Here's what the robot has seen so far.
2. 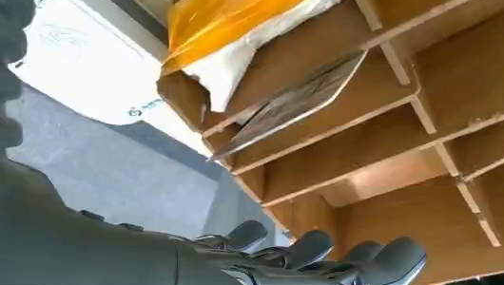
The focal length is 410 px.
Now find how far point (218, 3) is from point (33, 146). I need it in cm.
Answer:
201.1 cm
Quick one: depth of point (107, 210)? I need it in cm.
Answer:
252.1 cm
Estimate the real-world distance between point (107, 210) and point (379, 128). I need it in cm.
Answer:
252.3 cm
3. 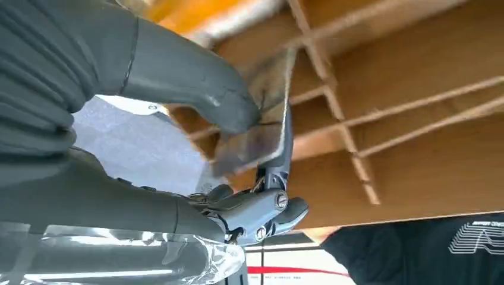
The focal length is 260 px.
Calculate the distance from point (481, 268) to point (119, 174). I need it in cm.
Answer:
290.6 cm
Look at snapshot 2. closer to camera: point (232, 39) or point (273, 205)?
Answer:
point (232, 39)
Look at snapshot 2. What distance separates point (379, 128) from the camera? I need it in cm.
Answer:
20.2 cm
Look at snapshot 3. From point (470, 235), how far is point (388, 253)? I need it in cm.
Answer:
21.4 cm
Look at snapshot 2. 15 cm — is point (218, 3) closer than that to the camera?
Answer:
no
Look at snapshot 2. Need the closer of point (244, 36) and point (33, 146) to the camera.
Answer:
point (244, 36)
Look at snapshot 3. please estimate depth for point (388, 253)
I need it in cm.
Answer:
59.4 cm
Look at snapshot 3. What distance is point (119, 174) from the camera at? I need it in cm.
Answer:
273.9 cm
